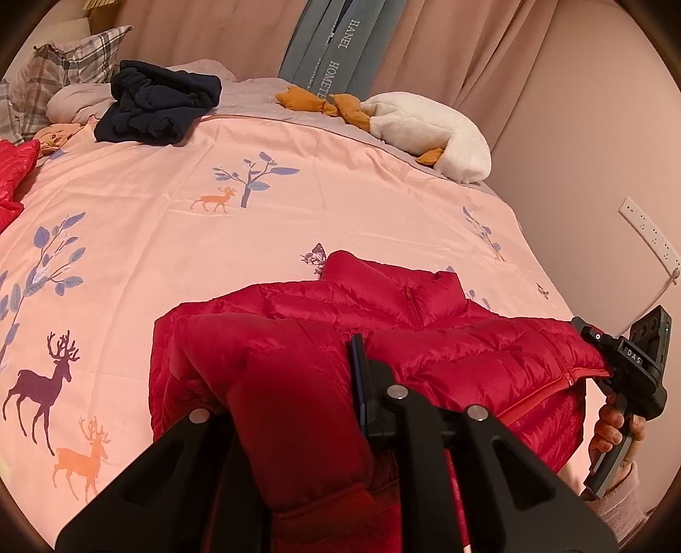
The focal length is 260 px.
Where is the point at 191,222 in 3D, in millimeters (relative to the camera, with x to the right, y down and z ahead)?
(-184, -68, 286)

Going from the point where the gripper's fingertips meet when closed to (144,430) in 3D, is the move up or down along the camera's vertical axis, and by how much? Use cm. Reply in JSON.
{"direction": "down", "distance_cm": 7.3}

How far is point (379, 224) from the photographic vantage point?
0.44m

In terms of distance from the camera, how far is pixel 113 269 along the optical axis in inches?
7.68

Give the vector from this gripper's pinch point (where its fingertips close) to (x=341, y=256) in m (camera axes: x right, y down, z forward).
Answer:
(0.005, -0.056, 0.149)

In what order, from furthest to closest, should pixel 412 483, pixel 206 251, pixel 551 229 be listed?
pixel 551 229 → pixel 206 251 → pixel 412 483

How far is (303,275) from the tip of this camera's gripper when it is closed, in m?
0.17

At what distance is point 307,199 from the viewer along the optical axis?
41.7cm

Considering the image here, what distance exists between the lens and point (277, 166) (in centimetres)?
47.4

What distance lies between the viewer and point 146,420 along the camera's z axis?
0.12 metres

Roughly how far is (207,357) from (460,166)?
31.36 inches

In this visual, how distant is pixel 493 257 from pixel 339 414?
0.58 metres

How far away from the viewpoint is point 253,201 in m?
0.36

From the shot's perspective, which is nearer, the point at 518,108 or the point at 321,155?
the point at 321,155

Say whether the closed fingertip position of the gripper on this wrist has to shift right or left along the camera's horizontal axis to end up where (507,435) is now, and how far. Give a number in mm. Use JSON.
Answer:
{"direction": "right", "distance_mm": 51}

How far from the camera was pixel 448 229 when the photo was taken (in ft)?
1.74

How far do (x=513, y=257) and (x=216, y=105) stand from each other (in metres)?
0.85

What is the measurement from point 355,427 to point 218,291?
20.8 cm

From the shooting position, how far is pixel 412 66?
0.91 m

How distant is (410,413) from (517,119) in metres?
1.63

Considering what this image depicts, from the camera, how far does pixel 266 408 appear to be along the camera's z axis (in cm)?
6.5

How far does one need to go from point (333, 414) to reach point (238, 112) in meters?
0.64

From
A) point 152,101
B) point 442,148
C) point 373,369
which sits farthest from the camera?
point 442,148

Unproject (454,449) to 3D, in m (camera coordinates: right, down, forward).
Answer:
(0.038, 0.057, 0.064)

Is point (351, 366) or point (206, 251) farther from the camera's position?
point (206, 251)

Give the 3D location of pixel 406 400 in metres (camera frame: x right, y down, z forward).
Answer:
(0.022, 0.040, 0.074)

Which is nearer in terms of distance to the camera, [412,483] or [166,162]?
[412,483]
